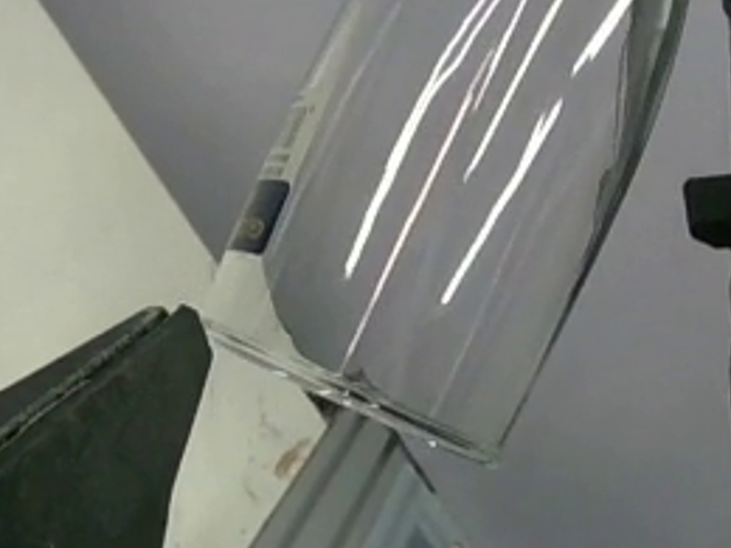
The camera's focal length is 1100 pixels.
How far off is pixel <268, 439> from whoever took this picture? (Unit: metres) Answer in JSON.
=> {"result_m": 0.671}
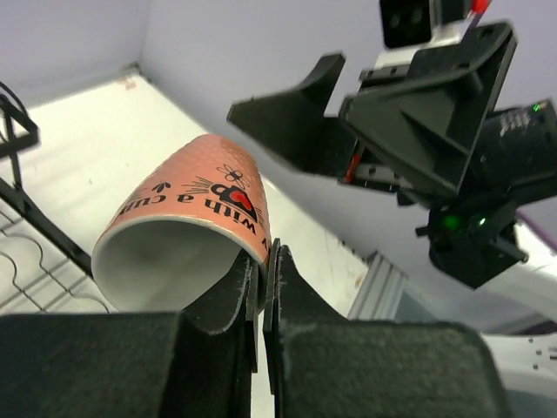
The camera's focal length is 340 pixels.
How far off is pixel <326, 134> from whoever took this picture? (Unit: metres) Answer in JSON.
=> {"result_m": 0.266}
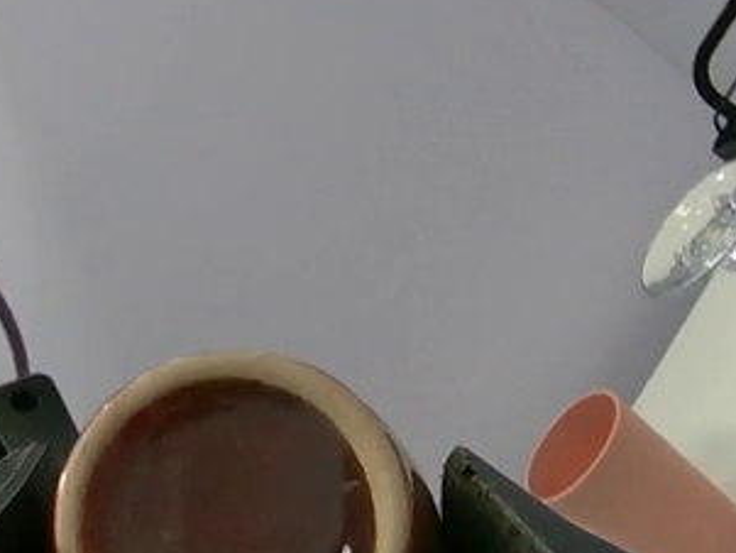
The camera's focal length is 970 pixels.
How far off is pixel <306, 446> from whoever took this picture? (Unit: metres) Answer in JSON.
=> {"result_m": 0.118}
